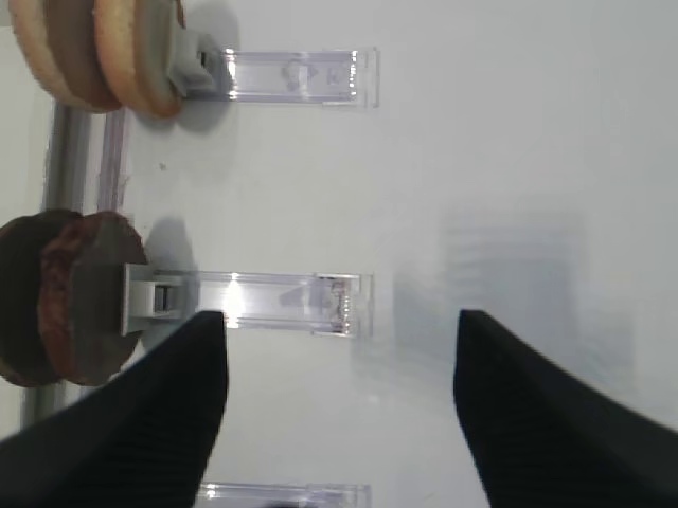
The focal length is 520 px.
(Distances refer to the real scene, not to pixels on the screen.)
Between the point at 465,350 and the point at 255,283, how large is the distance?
0.743 ft

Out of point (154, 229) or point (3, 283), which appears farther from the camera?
point (154, 229)

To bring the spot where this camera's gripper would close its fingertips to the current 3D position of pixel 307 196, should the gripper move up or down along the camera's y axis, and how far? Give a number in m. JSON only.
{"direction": "up", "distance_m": 0.052}

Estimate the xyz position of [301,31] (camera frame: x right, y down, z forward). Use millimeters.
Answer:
(-26, -135, 339)

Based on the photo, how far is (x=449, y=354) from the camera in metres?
0.315

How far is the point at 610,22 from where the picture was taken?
0.330 meters

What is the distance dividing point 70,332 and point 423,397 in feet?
0.643

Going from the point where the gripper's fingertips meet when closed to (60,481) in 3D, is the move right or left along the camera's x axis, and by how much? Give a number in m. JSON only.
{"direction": "left", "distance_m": 0.030}

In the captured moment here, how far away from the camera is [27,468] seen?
0.194 feet

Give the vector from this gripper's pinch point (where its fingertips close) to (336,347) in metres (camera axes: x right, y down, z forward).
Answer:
(-0.003, 0.043, 0.196)

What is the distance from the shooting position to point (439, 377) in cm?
31.4

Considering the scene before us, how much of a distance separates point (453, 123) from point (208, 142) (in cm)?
15.8

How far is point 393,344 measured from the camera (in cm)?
31.8

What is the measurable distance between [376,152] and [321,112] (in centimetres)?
4.4

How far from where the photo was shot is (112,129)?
0.340 metres

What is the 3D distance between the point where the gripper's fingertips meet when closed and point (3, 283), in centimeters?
19.9

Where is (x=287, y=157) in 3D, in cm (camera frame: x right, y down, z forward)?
(-3.5, -5.2, 33.2)

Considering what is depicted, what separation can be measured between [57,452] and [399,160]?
0.934ft

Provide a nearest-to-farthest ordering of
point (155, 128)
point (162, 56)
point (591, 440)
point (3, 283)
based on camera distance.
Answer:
point (591, 440) → point (3, 283) → point (162, 56) → point (155, 128)

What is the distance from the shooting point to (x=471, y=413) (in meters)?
0.110

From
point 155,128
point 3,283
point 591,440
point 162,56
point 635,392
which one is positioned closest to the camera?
point 591,440

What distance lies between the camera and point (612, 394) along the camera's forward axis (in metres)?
0.309

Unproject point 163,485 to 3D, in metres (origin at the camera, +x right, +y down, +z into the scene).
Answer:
(-0.028, 0.040, 0.083)

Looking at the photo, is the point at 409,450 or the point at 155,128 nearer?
the point at 409,450

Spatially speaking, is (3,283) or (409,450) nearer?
(3,283)

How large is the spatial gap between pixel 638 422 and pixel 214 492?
296 mm

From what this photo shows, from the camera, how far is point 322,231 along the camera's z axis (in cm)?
32.7
